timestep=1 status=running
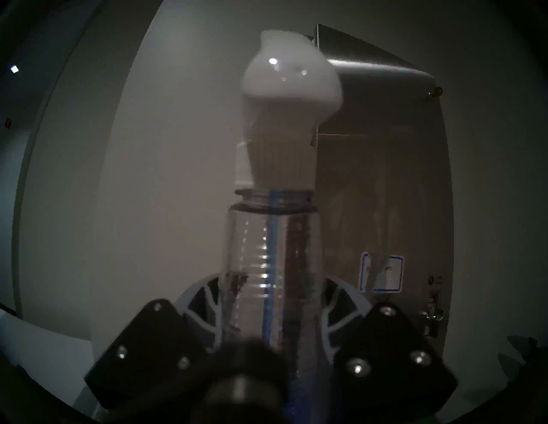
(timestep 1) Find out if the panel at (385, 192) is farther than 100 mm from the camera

Yes

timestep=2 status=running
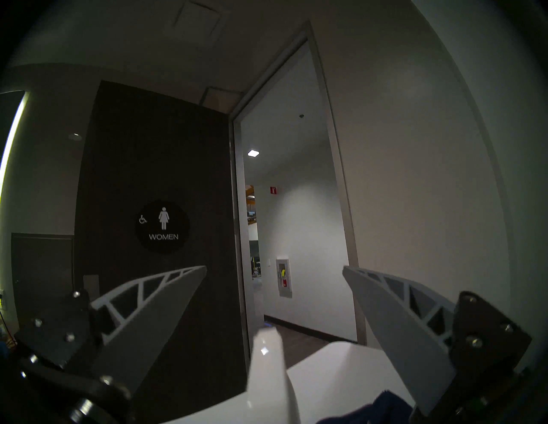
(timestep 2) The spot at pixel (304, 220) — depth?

3090 mm

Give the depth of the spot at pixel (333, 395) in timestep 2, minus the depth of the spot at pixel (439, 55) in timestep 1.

-139 mm

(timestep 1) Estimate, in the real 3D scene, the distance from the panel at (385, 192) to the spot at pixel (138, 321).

343 mm

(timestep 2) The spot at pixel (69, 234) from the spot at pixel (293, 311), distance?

3124 mm

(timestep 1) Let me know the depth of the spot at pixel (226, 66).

331 mm

